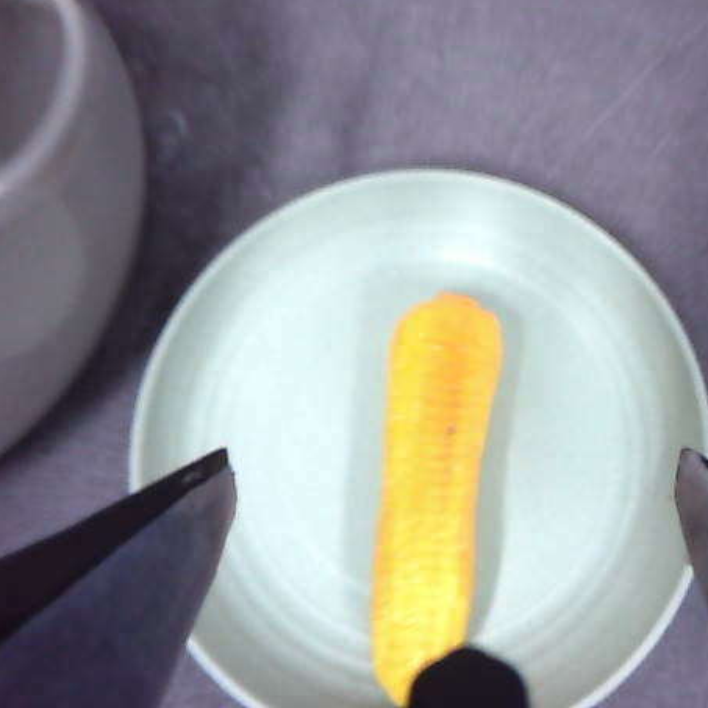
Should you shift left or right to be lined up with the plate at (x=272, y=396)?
left

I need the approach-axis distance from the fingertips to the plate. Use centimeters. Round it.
13

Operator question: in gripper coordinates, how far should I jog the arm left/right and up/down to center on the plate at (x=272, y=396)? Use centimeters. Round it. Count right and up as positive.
(-7, -5)

